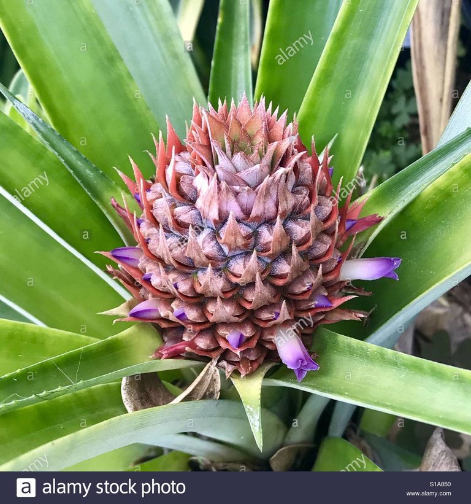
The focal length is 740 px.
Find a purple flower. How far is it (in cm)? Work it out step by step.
Location: (370, 268)
Edge pixels: (340, 271), (398, 265)
Size in the image = sqrt((398 - 340)^2 + (271 - 265)^2) = 58 px
Real size: about 2.0 cm
Depth = focal length * real size / size in the image = 740 * 2.0 / 58 = 25.5 cm
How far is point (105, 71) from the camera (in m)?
0.29
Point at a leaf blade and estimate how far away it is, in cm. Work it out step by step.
Location: (252, 399)
Edge pixels: (251, 374), (260, 451)
Size in the image = sqrt((260 - 251)^2 + (451 - 374)^2) = 78 px
Real size: about 2.6 cm
Depth = focal length * real size / size in the image = 740 * 2.6 / 78 = 24.7 cm
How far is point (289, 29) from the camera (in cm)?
30.6
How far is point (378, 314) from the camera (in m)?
0.29
